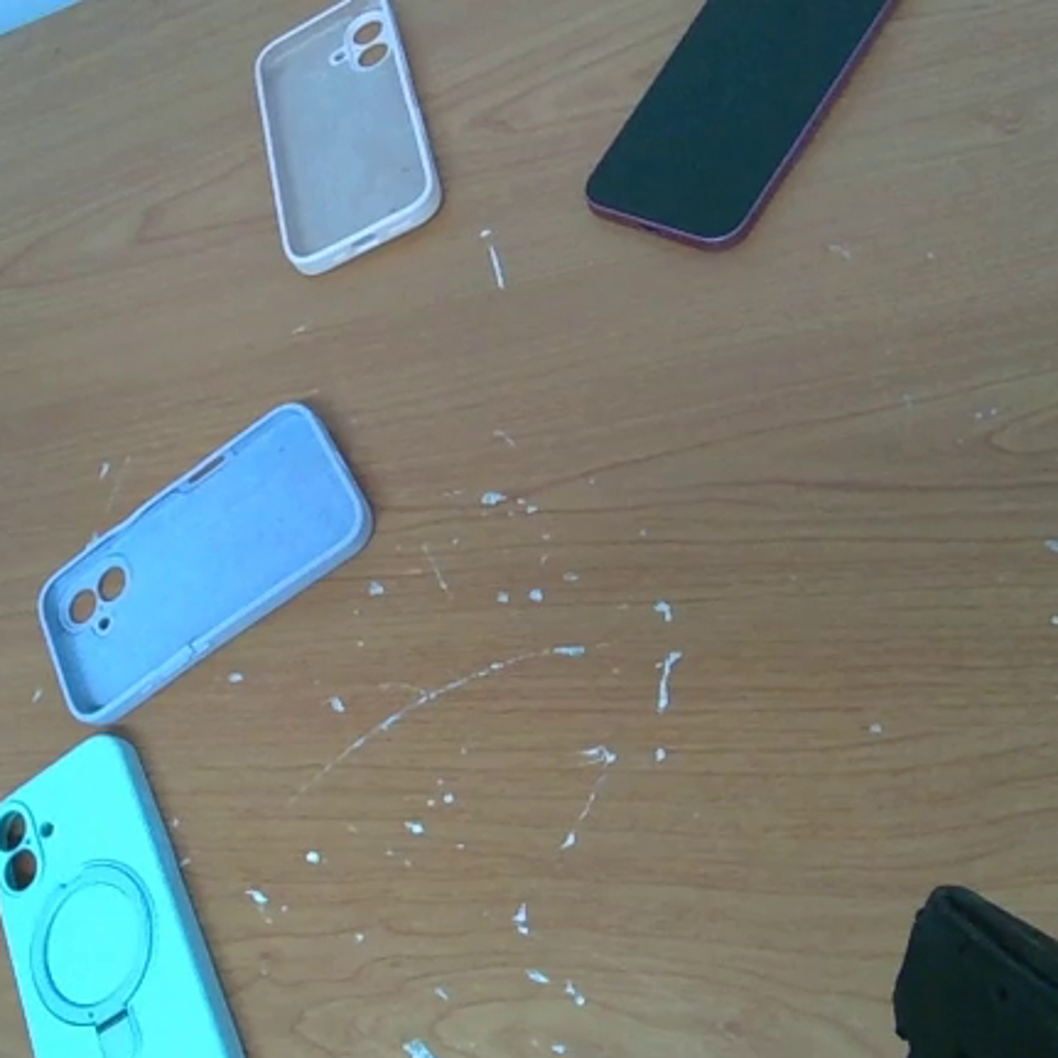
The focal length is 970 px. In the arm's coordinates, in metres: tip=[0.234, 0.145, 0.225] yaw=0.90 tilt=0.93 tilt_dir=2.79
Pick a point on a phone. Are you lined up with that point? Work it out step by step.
Phone: at (754, 74)
Spot straight below the gripper: (731, 949)
Offset right in the image: about 0.047 m
Offset up in the image: about 0.318 m
Image right, in the arm's axes = (cos(yaw), sin(yaw)) = (cos(0.90), sin(0.90)) = (0.622, 0.783)
Image up, in the arm's axes = (-sin(yaw), cos(yaw)) = (-0.783, 0.622)
Move = offset right * image right + offset up * image up = 0.047 * (0.622, 0.783) + 0.318 * (-0.783, 0.622) = (-0.220, 0.235) m
Goal = tip + move = (0.234, 0.145) + (-0.220, 0.235) = (0.014, 0.380) m
Distance to move = sqrt((-0.220)^2 + 0.235^2) = 0.322 m
Lined up (within 0.02 m)? 0.322 >= 0.02, so no
